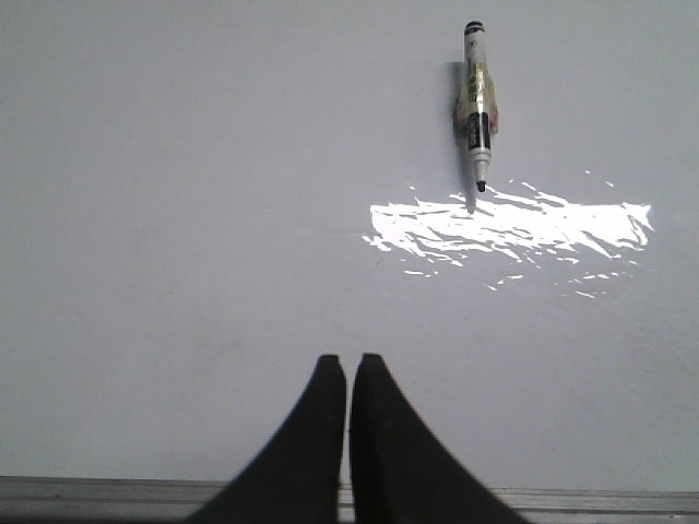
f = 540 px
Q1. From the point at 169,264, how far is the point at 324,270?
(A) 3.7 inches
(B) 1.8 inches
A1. A

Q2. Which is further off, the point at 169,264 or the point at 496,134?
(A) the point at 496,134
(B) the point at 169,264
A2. A

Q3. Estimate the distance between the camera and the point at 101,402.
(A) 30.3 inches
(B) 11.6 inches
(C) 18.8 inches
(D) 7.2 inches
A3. B

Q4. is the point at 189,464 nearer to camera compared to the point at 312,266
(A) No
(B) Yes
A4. B

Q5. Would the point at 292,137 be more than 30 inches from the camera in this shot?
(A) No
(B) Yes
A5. A

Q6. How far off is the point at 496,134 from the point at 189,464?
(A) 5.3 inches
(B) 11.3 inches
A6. B

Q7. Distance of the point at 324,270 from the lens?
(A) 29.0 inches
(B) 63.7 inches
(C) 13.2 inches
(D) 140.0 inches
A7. C

